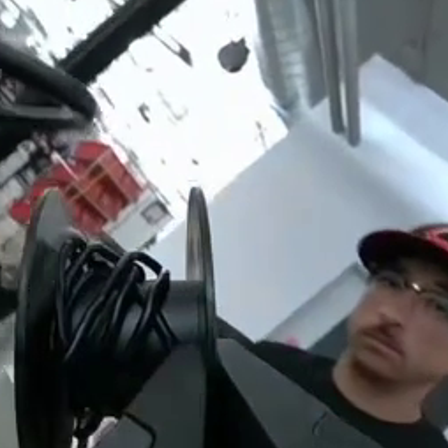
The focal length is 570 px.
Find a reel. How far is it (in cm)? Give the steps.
Pixel: (110, 314)
Opposite edges: (16, 333), (215, 331)
Size in pixels = √((215 − 16)² + (333 − 331)²) = 199 px
Actual size ≈ 3.8 cm
Depth = focal length × actual size / size in pixels = 570 × 3.8 / 199 = 10.9 cm
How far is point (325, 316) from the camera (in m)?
3.287
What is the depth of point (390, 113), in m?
3.428
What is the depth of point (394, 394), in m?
0.711
